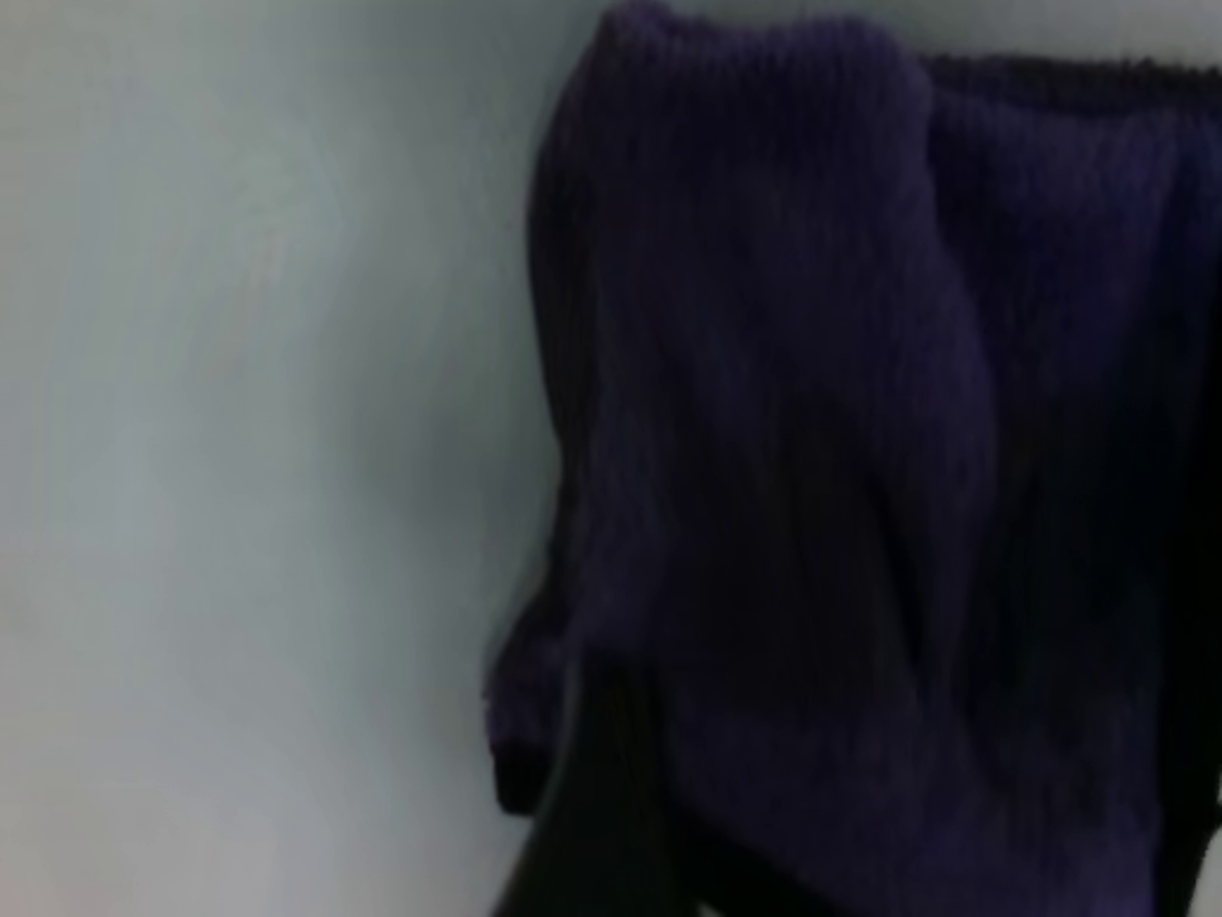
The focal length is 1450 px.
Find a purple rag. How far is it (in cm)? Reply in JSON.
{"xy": [874, 302], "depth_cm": 17.6}
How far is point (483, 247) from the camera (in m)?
0.193
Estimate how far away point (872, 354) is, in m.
0.177
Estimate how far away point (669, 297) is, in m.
0.180
